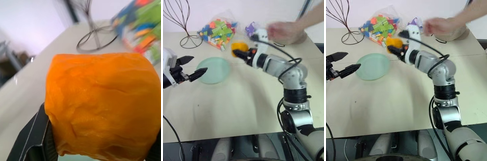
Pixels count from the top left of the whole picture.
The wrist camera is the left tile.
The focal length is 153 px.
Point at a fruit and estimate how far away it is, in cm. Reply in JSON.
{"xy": [104, 116], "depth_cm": 5.8}
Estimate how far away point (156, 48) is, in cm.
32.5
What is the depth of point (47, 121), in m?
0.064
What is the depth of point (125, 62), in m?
0.063
